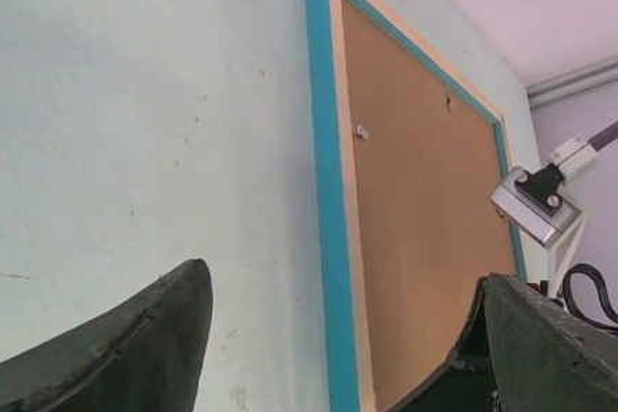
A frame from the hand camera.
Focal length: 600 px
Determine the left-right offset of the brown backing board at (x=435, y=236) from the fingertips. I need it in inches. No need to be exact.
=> It comes to 3 in to the right.
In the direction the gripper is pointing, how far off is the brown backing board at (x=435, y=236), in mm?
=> 218 mm forward.
